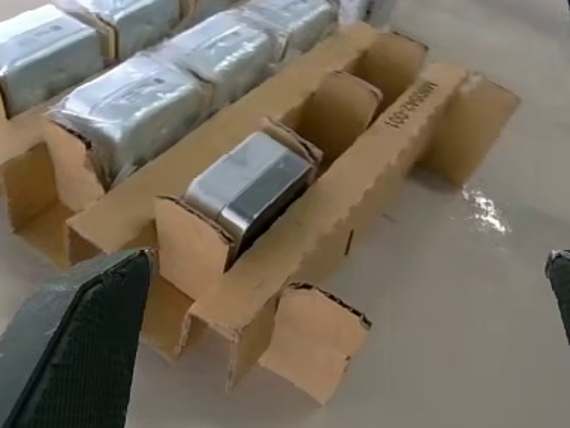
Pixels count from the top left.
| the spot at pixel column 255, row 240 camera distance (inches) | 7.0 |
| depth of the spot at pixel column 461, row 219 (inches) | 9.5 |
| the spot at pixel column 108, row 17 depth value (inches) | 8.7 |
